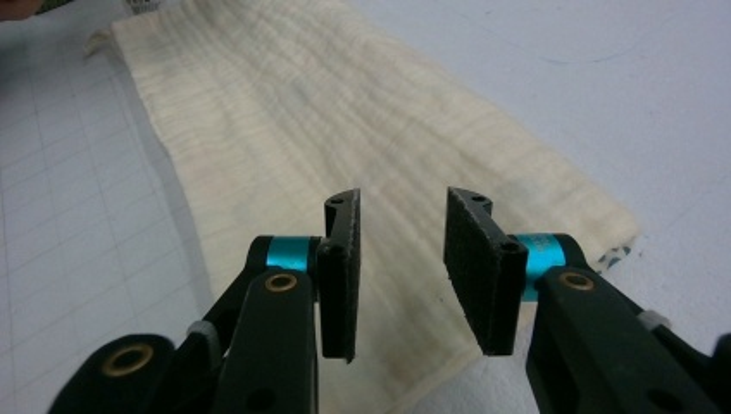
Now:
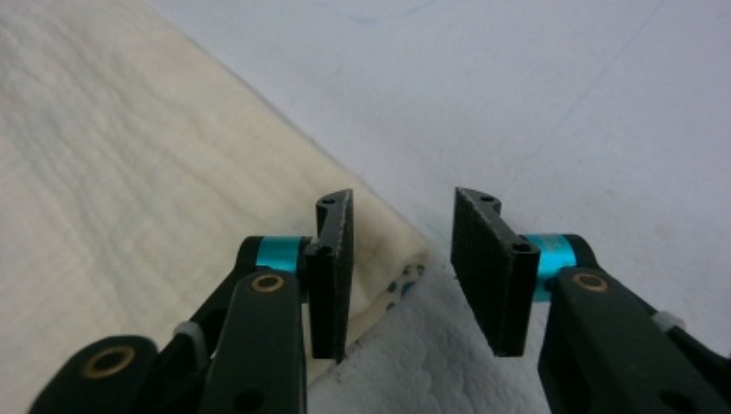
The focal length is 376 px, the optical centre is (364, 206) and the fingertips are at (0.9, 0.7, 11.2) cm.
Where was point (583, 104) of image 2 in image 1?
out of view
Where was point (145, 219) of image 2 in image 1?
[391, 171]
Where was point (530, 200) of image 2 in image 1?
[718, 216]
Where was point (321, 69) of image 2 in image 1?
[520, 91]
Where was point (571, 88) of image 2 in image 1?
out of view
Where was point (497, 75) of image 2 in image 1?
[679, 117]
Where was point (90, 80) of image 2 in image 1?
[337, 62]
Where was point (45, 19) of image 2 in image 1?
[300, 17]
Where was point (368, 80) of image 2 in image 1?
[561, 105]
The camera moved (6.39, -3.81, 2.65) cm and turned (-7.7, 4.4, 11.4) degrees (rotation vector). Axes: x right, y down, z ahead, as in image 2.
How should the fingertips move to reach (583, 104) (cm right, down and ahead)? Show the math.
Match in image 1: out of view, so can't triangulate
Estimated depth ≈ 12.8 cm
Right of the camera = (x - centre x) * depth / focal length = (583 - 364) * 12.8 / 376 = 7.5 cm
Down from the camera = (y - centre y) * depth / focal length = (104 - 206) * 12.8 / 376 = -3.5 cm
Offset = (right, down, depth) - fingertips = (7.5, -3.5, 12.8) - (0.9, 0.7, 11.2) = (6.6, -4.2, 1.6) cm
Between the fingers? no
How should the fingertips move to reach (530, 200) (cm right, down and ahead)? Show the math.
Match in image 1: (718, 216)
Lens distortion: small
Without the rotation = (718, 216) rotated by (7.7, -4.4, -11.4) degrees = (663, 102)
Disparity in x = 663 - 530 = 133 px
Pixels from centre = 663 - 364 = 299 px
Depth = (focal length * move right - pixels from centre * move ahead) / disparity = (376 * 6.39 - 299 * 2.65) / 133 = (2402.64 - 792.35) / 133 = 1610.29 / 133 = 12.1 cm
Right of the camera = (x - centre x) * depth / focal length = (530 - 364) * 12.1 / 376 = 5.3 cm
Down from the camera = (y - centre y) * depth / focal length = (200 - 206) * 12.1 / 376 = -0.2 cm
Offset = (right, down, depth) - fingertips = (5.3, -0.2, 12.1) - (0.9, 0.7, 11.2) = (4.4, -0.9, 0.9) cm
Between the fingers? maybe
